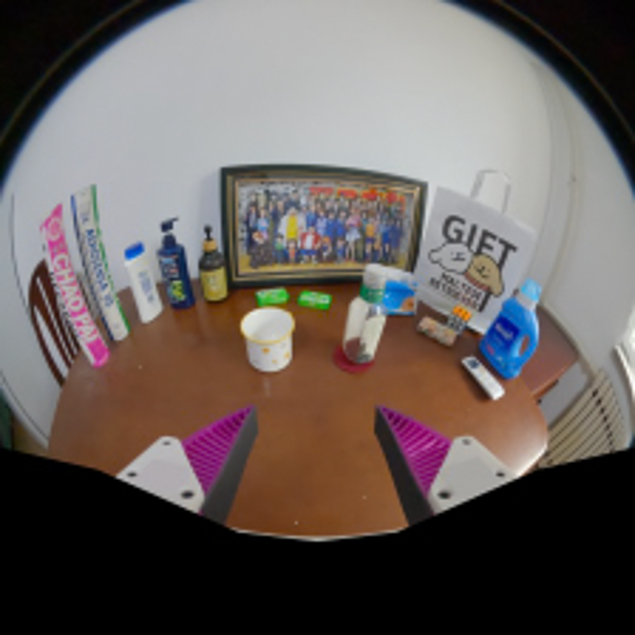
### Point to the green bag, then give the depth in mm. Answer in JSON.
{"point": null, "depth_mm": null}

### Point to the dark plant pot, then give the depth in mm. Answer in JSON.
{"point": null, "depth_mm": null}

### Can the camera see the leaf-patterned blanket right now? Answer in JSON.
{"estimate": false}

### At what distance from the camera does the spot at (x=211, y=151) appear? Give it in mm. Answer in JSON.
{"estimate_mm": 503}

